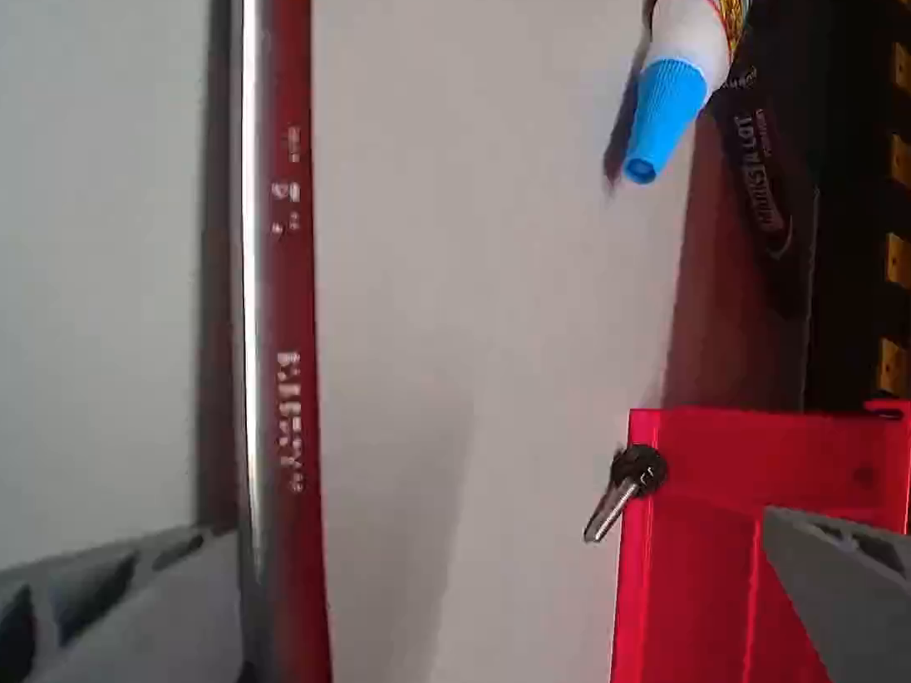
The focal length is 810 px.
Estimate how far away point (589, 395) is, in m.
0.210
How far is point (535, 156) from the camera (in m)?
0.183
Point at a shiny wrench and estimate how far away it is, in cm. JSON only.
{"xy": [269, 290], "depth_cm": 10.7}
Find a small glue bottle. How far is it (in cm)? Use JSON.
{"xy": [696, 37], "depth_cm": 22.6}
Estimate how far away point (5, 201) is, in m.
0.083
